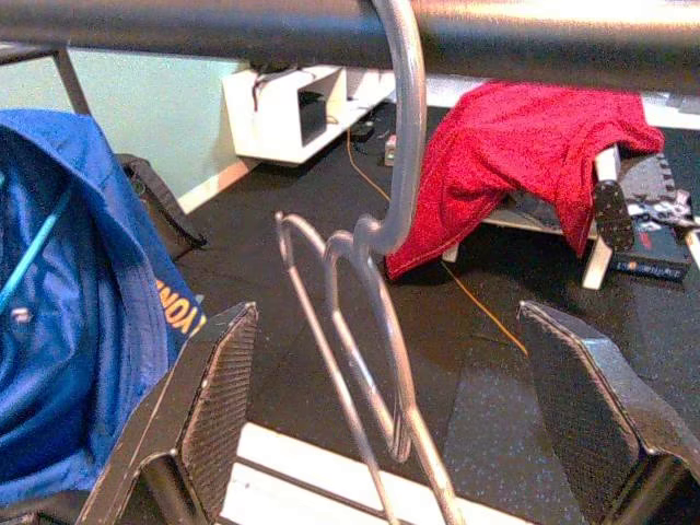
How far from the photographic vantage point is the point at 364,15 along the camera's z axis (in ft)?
0.33

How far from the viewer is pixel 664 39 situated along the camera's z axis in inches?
3.47

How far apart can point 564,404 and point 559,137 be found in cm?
117.0

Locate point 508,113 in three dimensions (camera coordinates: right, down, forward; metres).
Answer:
(0.434, -0.395, 1.226)

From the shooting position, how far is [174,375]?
0.263ft

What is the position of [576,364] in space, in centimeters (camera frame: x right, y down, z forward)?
(4.2, 2.0, 8.3)

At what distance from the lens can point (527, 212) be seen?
127.2 centimetres

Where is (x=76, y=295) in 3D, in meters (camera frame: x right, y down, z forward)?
(-0.201, 0.028, 0.330)

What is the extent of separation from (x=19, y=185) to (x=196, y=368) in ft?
0.97

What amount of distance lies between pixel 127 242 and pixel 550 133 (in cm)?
106.1

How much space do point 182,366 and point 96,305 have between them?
32.2 cm

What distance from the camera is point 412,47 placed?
0.10 m

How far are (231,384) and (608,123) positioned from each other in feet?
4.09

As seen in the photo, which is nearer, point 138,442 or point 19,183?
point 138,442

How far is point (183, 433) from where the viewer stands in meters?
0.07

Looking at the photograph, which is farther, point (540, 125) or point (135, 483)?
point (540, 125)

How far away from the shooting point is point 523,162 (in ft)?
3.58

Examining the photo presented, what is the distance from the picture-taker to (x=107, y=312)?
0.36 meters

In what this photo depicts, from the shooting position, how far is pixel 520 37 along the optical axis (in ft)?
0.31

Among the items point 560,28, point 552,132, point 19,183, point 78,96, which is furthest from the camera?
point 552,132

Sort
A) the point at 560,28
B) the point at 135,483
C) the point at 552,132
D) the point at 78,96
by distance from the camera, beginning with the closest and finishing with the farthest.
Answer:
the point at 135,483 → the point at 560,28 → the point at 78,96 → the point at 552,132

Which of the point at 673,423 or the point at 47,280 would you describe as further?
the point at 47,280
